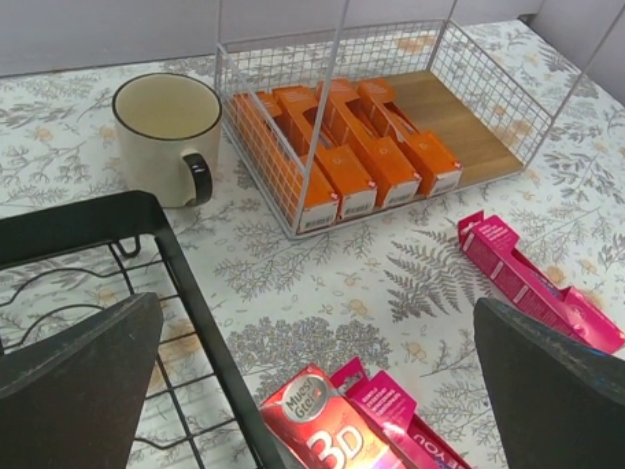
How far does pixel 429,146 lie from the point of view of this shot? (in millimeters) About 539 millimeters.
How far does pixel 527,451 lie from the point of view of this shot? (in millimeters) About 111 millimeters.
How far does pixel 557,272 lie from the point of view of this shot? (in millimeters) About 523 millimeters.
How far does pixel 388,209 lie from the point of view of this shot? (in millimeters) About 529 millimeters.
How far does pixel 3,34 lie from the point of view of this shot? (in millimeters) About 555 millimeters.
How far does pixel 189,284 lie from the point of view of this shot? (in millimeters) About 380 millimeters.
